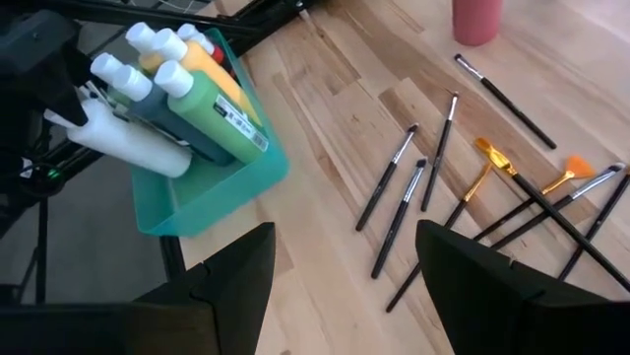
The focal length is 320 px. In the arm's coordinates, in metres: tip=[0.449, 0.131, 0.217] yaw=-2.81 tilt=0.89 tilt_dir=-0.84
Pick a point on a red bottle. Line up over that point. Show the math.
Red bottle: pixel (473, 37)
Going straight down, the gripper lands at: (437, 290)
Gap right in the picture: about 0.080 m
Gap up in the picture: about 0.267 m
Picture right, in the arm's axes = (cos(yaw), sin(yaw)) = (cos(-2.81), sin(-2.81)) = (-0.946, -0.326)
Picture up, in the arm's axes = (-sin(yaw), cos(yaw)) = (0.326, -0.946)
Move = gap right * picture right + gap up * picture up = 0.080 * (-0.946, -0.326) + 0.267 * (0.326, -0.946) = (0.011, -0.279) m
Target = tip + move = (0.449, 0.131) + (0.011, -0.279) = (0.460, -0.148) m
Distance to move = sqrt(0.011^2 + (-0.279)^2) = 0.279 m
Lined up to begin with (within 0.02 m)? 0.279 >= 0.02, so no
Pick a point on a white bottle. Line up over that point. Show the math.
White bottle: pixel (119, 138)
Going straight down, the gripper lands at: (437, 290)
Gap right in the picture: about -0.296 m
Gap up in the picture: about 0.158 m
Picture right, in the arm's axes = (cos(yaw), sin(yaw)) = (cos(-2.81), sin(-2.81)) = (-0.946, -0.326)
Picture up, in the arm's axes = (-sin(yaw), cos(yaw)) = (0.326, -0.946)
Move = gap right * picture right + gap up * picture up = -0.296 * (-0.946, -0.326) + 0.158 * (0.326, -0.946) = (0.332, -0.053) m
Target = tip + move = (0.449, 0.131) + (0.332, -0.053) = (0.781, 0.078) m
Distance to move = sqrt(0.332^2 + (-0.053)^2) = 0.336 m
Lined up to begin with (within 0.02 m)? 0.336 >= 0.02, so no
